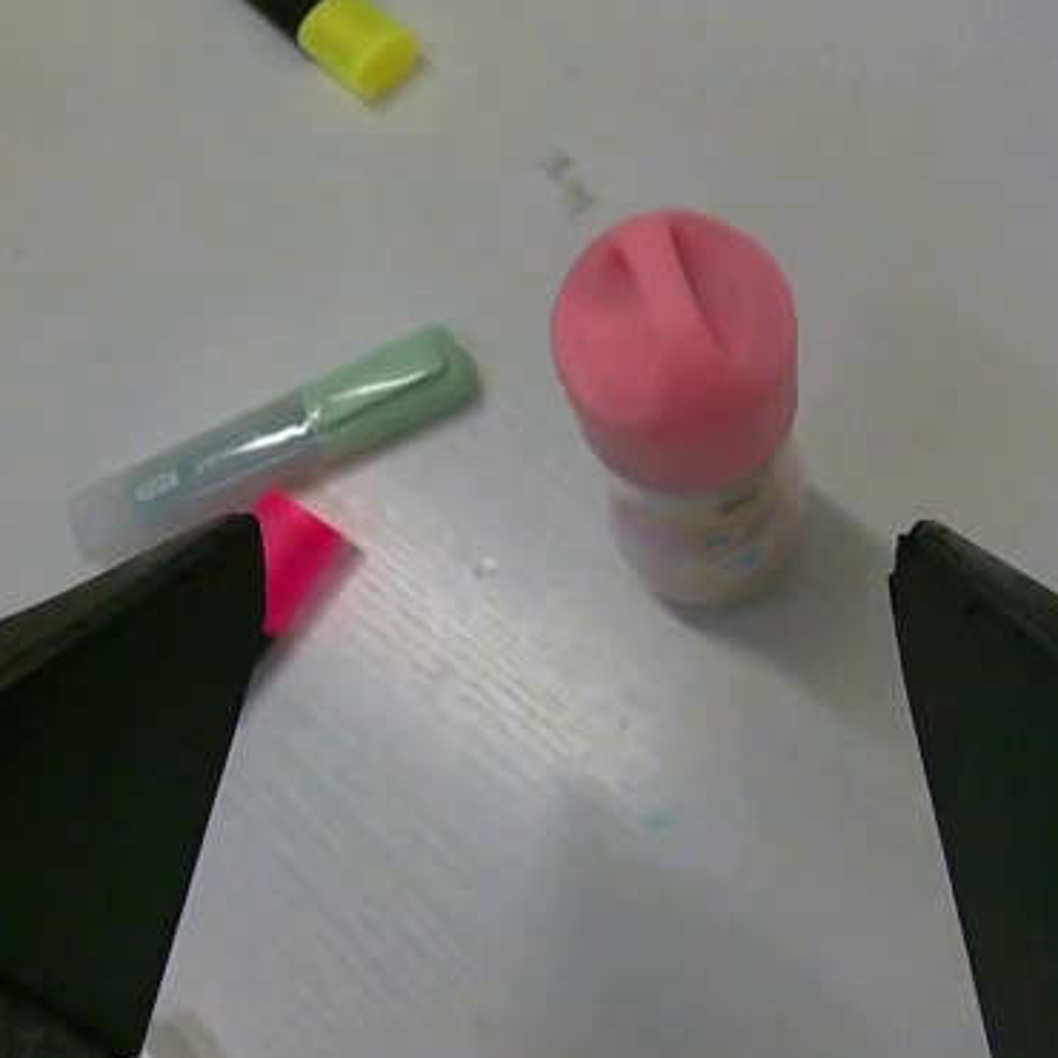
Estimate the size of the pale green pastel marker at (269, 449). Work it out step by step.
Actual span ≈ 12.3 cm
Opposite edges: (76, 542), (468, 354)
Span in pixels = √((468 − 76)² + (542 − 354)²) = 435 px
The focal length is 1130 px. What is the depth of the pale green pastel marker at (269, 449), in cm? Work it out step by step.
Distance = focal length × actual span / span in pixels = 1130 × 12.3 / 435 = 32.0 cm
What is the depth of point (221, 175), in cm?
36.4
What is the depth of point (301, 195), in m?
0.357
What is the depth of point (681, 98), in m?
0.354
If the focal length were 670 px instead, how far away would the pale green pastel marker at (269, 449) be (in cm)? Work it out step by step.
Distance = focal length × actual span / span in pixels = 670 × 12.3 / 435 = 18.9 cm
